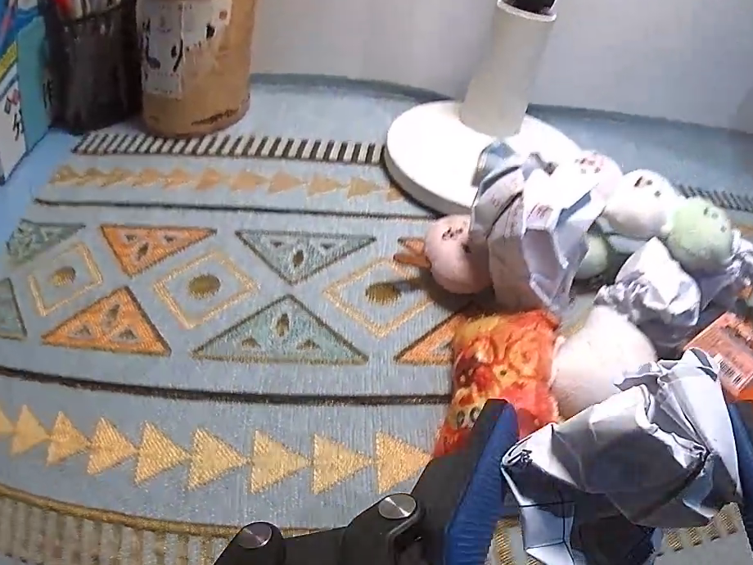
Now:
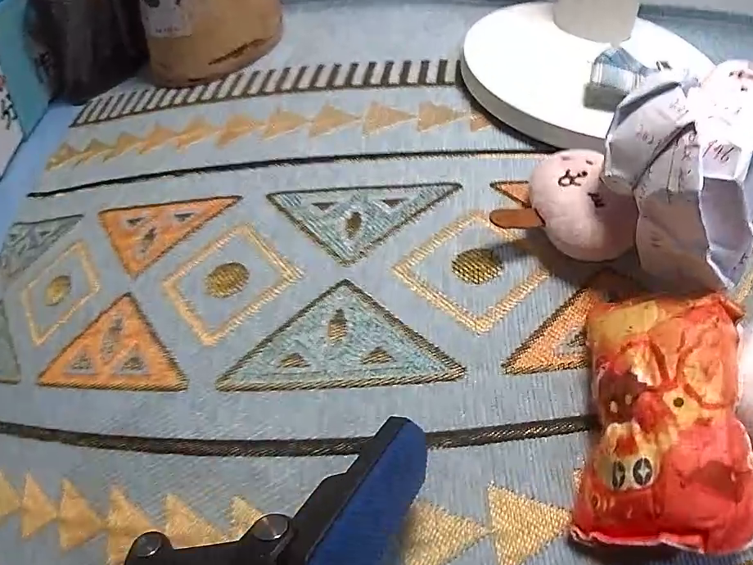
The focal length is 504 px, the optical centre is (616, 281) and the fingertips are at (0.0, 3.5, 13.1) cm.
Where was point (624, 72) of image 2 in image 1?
[500, 159]
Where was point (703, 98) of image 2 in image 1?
[544, 177]
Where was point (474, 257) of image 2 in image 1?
[381, 287]
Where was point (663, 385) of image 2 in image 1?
[494, 362]
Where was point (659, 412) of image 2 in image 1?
[489, 378]
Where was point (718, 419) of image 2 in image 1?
[530, 385]
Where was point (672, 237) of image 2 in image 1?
[511, 272]
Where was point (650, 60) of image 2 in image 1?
[526, 150]
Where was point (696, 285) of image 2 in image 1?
[528, 306]
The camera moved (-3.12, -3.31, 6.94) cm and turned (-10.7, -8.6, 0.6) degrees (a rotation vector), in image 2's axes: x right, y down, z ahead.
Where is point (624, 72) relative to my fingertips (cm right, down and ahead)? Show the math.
In image 1: (500, 159)
Lens distortion: too large to triangulate
Depth ≈ 22.6 cm
Right of the camera ≈ 0.4 cm
Down from the camera ≈ -10.0 cm
Offset = (right, down, depth) - fingertips = (0.4, -10.0, 22.6) - (0.0, 3.5, 13.1) = (0.4, -13.5, 9.5) cm
Is that point where the fingertips would close? no
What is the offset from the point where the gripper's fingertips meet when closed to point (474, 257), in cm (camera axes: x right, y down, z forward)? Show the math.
In image 1: (381, 287)
Lens distortion: noticeable, but triangulation still works here
With the camera's turn undone = (381, 287) rotated by (10.7, 8.6, -0.6) degrees = (465, 196)
Disparity in y = 196 - 257 = -61 px
Pixels from centre = 196 - 281 = -85 px
Depth = (focal length * move down - pixels from centre * move ahead) / disparity = (504 * (-3.31) - (-85) * 6.94) / (-61) = (-1668.24 - (-589.9)) / (-61) = -1078.34 / (-61) = 17.7 cm
Right of the camera = (x - centre x) * depth / focal length = (474 - 616) * 17.7 / 504 = -5.0 cm
Down from the camera = (y - centre y) * depth / focal length = (257 - 281) * 17.7 / 504 = -0.8 cm
Offset = (right, down, depth) - fingertips = (-5.0, -0.8, 17.7) - (0.0, 3.5, 13.1) = (-5.0, -4.3, 4.6) cm
Is that point where the fingertips would close? no
